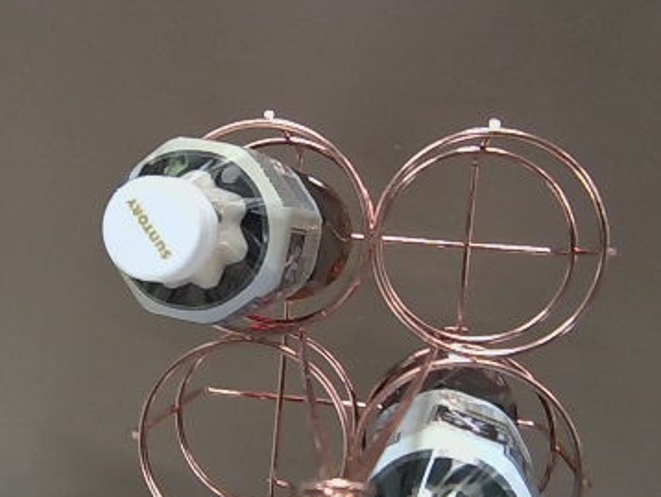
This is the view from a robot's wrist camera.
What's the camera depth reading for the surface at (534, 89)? About 447 mm.
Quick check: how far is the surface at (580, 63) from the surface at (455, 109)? About 63 mm.
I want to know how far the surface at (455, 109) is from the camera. About 453 mm.
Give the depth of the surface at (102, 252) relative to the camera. About 487 mm.
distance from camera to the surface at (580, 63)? About 443 mm.
